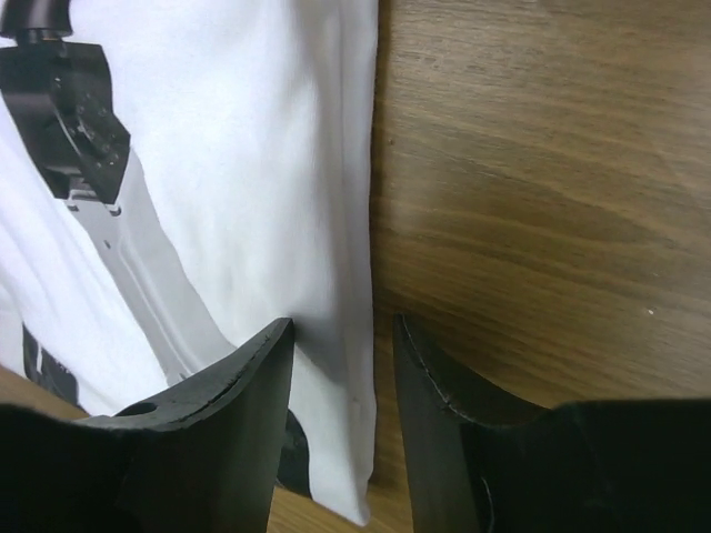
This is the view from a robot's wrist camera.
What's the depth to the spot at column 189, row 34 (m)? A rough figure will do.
Around 0.12 m.
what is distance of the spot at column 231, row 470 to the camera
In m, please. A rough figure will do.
The depth is 0.08 m.
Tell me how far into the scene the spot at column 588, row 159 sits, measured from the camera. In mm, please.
Looks like 107 mm.
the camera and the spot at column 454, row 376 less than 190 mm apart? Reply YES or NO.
YES
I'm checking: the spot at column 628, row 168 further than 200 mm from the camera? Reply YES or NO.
NO
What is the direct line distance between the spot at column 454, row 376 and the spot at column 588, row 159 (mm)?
approx 63 mm
